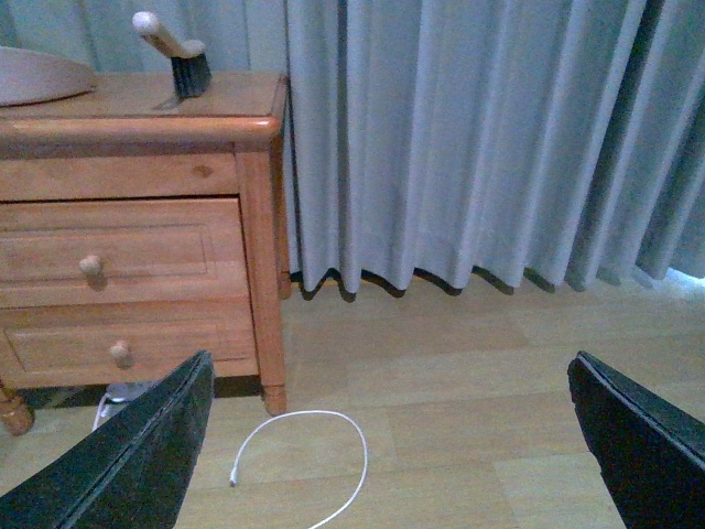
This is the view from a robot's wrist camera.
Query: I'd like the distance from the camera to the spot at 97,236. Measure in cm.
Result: 53.7 cm
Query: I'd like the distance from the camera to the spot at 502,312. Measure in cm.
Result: 105.4 cm
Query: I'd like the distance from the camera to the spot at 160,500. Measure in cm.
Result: 7.9 cm
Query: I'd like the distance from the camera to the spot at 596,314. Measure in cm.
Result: 104.7 cm
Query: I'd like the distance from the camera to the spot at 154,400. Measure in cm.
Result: 8.1 cm
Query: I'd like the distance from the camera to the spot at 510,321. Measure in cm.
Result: 103.0 cm
